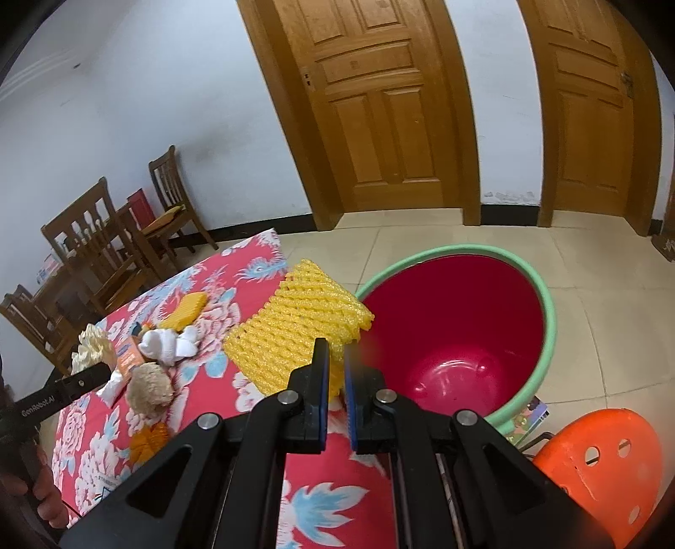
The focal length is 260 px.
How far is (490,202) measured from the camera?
1.13m

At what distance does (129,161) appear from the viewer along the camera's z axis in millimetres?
1694

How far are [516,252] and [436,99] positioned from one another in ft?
2.87

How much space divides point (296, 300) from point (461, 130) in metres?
1.21

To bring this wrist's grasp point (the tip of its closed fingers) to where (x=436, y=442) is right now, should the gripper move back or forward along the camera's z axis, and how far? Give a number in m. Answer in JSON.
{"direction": "back", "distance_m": 0.069}

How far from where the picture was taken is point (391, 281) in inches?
13.76

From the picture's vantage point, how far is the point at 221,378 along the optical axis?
0.25m

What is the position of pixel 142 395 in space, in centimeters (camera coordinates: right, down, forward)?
(-21.1, 12.6, 20.5)

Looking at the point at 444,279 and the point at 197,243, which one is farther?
the point at 197,243

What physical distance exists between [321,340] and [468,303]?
32.1cm

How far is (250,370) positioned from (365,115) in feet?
4.89

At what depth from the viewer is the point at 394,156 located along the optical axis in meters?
1.36

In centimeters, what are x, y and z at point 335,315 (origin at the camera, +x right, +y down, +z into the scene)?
(0.0, 1.8, 13.4)

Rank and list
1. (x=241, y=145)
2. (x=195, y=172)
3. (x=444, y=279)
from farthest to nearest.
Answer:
(x=195, y=172) > (x=241, y=145) > (x=444, y=279)

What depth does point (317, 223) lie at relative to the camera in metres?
1.61

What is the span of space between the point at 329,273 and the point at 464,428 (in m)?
1.24

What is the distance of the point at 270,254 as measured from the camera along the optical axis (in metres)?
0.43

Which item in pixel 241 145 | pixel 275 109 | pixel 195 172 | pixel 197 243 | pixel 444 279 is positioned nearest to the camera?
pixel 444 279

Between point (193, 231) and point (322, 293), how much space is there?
90.49 inches

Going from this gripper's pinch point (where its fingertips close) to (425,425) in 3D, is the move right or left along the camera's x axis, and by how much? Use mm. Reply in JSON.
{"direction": "right", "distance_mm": 24}

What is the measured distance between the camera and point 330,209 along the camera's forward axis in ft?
5.20

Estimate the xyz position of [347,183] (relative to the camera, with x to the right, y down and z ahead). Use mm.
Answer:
(81, -616, 1580)

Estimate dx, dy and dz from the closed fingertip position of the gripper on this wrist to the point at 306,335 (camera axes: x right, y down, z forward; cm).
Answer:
(-1.6, -0.7, 0.8)

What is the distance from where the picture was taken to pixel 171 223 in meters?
1.55

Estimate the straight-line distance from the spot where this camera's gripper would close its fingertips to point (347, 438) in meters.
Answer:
0.10

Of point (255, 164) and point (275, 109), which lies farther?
point (255, 164)

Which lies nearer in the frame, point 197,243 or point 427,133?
point 427,133
